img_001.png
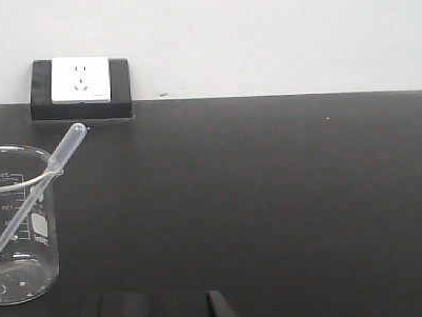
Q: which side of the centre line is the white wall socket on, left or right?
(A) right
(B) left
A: (B)
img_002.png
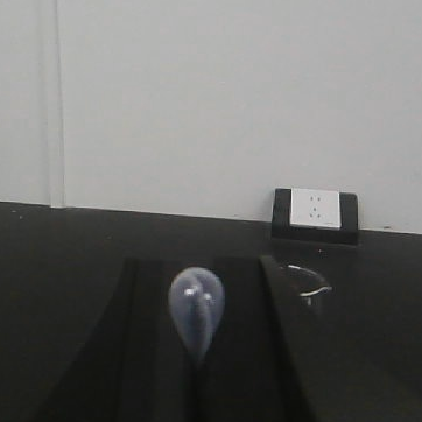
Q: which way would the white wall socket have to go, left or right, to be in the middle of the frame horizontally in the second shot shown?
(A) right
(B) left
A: (B)
